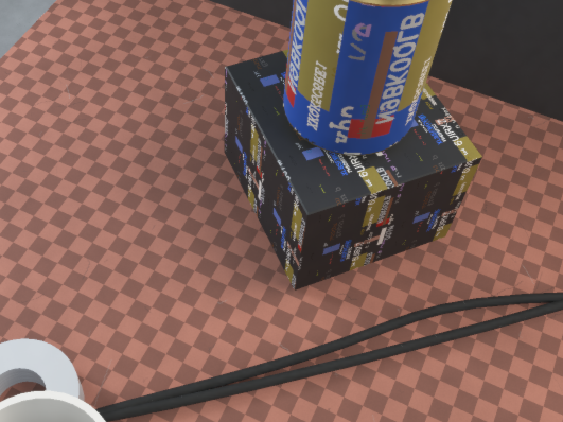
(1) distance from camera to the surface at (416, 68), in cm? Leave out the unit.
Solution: 36.1
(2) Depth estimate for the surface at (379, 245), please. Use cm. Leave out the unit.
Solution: 45.0
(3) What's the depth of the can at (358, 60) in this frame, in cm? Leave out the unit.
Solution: 34.7
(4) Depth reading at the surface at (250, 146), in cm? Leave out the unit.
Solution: 44.4
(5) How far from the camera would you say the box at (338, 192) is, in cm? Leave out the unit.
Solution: 39.4
